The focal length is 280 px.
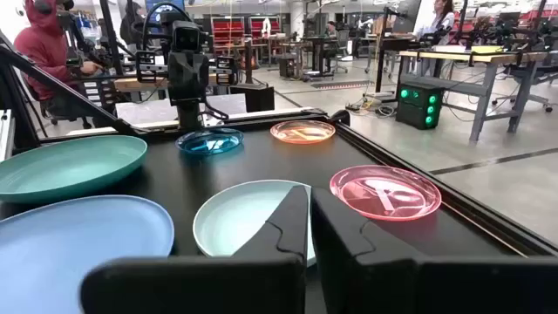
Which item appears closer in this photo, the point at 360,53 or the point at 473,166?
the point at 473,166

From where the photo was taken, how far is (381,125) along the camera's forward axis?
321.0 cm

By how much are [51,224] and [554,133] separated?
3913mm

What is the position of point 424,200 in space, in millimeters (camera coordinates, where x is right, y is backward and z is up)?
(211, -406, -62)

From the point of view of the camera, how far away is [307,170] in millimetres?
531

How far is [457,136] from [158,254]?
123.83 inches

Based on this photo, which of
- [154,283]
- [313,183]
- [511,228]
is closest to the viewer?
[154,283]

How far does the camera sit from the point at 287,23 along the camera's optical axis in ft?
16.589

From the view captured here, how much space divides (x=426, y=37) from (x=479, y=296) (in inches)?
151.56

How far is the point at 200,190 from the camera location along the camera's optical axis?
0.474 meters

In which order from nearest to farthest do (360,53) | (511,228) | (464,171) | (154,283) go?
(154,283), (511,228), (464,171), (360,53)

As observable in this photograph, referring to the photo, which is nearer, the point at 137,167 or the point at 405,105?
the point at 137,167

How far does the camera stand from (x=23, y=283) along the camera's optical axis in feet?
0.957

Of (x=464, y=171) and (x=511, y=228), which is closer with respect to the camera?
(x=511, y=228)

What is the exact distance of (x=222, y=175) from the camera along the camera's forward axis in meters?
0.521

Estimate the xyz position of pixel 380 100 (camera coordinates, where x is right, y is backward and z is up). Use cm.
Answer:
(133.7, -367.5, 73.6)

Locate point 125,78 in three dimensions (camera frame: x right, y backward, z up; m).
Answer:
(-1.089, -2.012, 0.561)

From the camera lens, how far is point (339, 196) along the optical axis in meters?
0.418

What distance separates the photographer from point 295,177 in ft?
1.659

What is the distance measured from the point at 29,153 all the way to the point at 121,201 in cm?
28.8

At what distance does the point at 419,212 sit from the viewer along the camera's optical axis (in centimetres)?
37.1

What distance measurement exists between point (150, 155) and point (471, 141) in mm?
2947

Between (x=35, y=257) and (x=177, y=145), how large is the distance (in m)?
0.342
